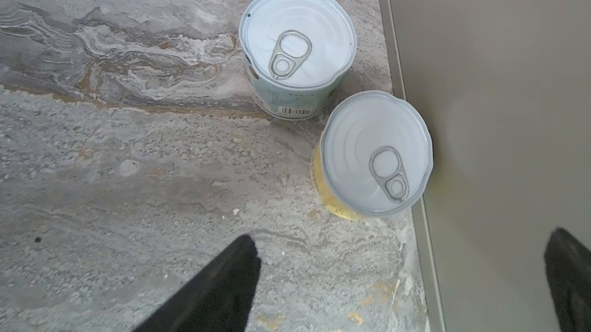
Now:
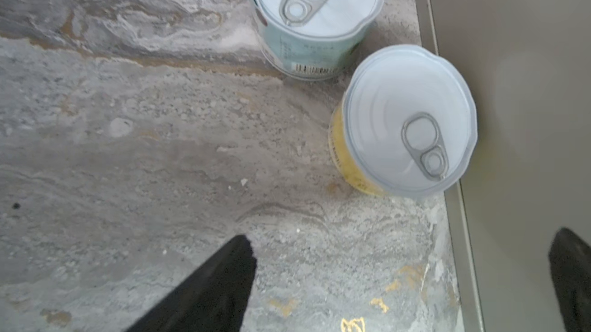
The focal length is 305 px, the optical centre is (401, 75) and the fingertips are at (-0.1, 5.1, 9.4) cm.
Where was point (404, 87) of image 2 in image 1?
[371, 125]
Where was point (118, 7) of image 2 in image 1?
[129, 63]
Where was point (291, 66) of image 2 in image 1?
[278, 109]
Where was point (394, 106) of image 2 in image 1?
[363, 141]
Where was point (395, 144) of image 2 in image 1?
[364, 174]
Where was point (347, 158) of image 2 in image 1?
[325, 187]
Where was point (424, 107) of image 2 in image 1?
[388, 142]
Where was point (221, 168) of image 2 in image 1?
[216, 200]
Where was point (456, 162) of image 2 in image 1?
[415, 187]
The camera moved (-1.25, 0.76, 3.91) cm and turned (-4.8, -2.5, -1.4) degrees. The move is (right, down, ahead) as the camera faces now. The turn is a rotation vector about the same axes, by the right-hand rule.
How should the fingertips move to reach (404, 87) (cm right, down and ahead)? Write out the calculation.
Same point in image 1: (371, 125)
Lens distortion: small
Corrected for the turn = (371, 125) rotated by (4.8, 2.5, 1.4) degrees = (384, 98)
Parallax in x = 384 - 404 = -20 px
Pixels from centre = 384 - 401 = -17 px
Depth = (focal length * move right - pixels from centre * move ahead) / parallax = (305 * (-1.25) - (-17) * 3.91) / (-20) = (-381.25 - (-66.47)) / (-20) = -314.78 / (-20) = 15.7 cm
Right of the camera = (x - centre x) * depth / focal length = (404 - 401) * 15.7 / 305 = 0.2 cm
Down from the camera = (y - centre y) * depth / focal length = (87 - 75) * 15.7 / 305 = 0.6 cm
Offset = (right, down, depth) - fingertips = (0.2, 0.6, 15.7) - (-0.1, 5.1, 9.4) = (0.3, -4.5, 6.3) cm
Is that point where the fingertips would close? no
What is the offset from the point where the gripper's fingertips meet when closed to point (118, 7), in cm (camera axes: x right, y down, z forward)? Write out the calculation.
Same point in image 1: (129, 63)
Lens distortion: small
Corrected for the turn = (129, 63) rotated by (4.8, 2.5, 1.4) degrees = (151, 32)
Parallax in x = 151 - 118 = 33 px
Pixels from centre = 151 - 401 = -250 px
Depth = (focal length * move right - pixels from centre * move ahead) / parallax = (305 * (-1.25) - (-250) * 3.91) / 33 = (-381.25 - (-977.5)) / 33 = 596.25 / 33 = 18.1 cm
Right of the camera = (x - centre x) * depth / focal length = (118 - 401) * 18.1 / 305 = -16.8 cm
Down from the camera = (y - centre y) * depth / focal length = (7 - 75) * 18.1 / 305 = -4.0 cm
Offset = (right, down, depth) - fingertips = (-16.8, -4.0, 18.1) - (-0.1, 5.1, 9.4) = (-16.7, -9.1, 8.7) cm
Is that point where the fingertips would close? no
